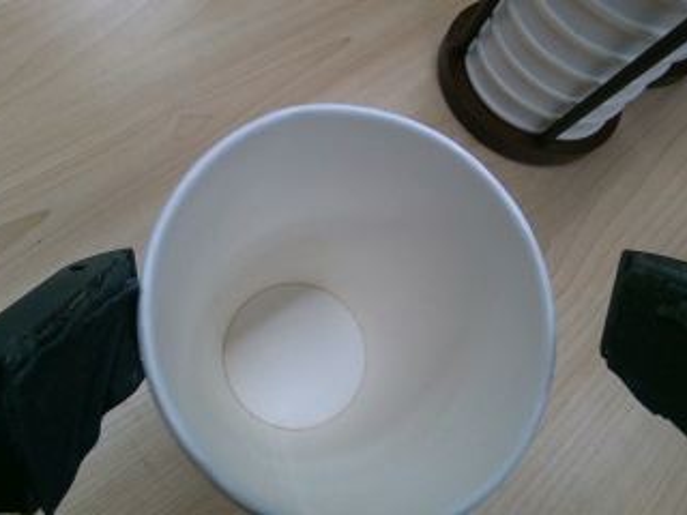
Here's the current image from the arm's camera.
Check which of the point at (305, 43) and the point at (1, 166) is farther from the camera.
the point at (305, 43)
Range to the point at (346, 54) in inches?
about 9.9 inches
So how far away from us is the point at (24, 24) in this picture in inches?
about 8.4 inches
How far into the scene is the point at (335, 50), counting from the camera in inches?
about 9.9 inches
